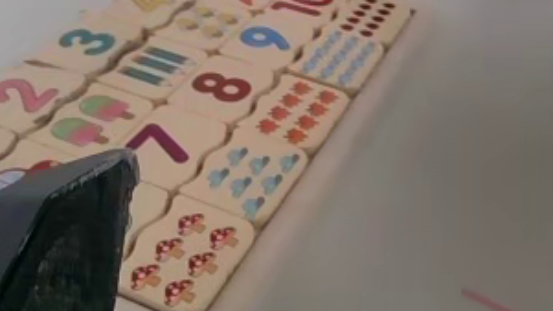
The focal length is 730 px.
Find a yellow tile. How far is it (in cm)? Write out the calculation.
Location: (300, 113)
Endpoints: (261, 99), (333, 125)
Span in pixels = sqrt((333 - 261)^2 + (125 - 99)^2) = 77 px
True span: about 2.7 cm
Depth = focal length * true span / span in pixels = 730 * 2.7 / 77 = 25.6 cm
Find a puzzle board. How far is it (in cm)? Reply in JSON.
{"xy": [243, 76], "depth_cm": 26.3}
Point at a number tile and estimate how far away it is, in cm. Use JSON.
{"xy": [186, 256], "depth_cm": 19.4}
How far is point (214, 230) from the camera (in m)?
0.20
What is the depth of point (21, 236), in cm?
6.9
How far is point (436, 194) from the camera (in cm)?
22.7
